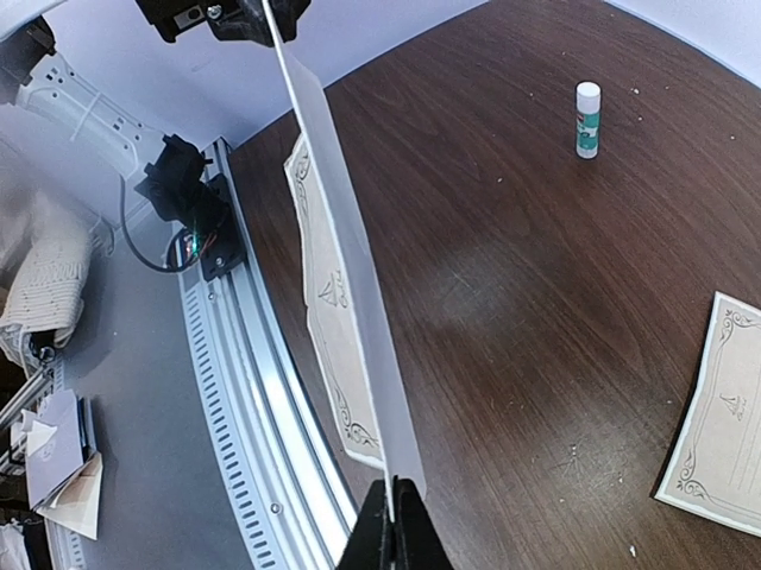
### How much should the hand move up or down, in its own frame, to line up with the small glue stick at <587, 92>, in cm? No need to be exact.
up 12

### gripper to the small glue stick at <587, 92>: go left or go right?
right

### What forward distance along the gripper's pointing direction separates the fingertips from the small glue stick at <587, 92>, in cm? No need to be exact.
30

